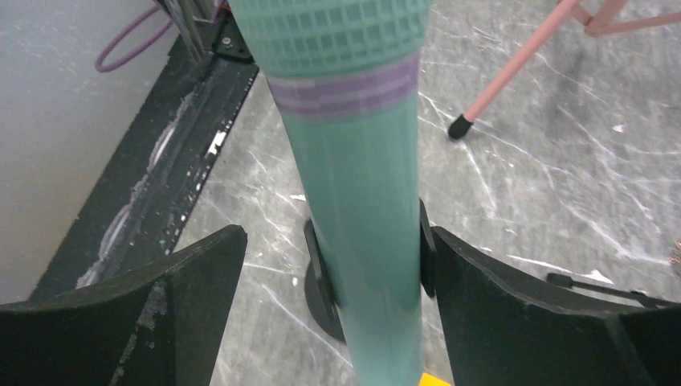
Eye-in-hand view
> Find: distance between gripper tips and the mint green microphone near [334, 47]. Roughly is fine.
10 cm.
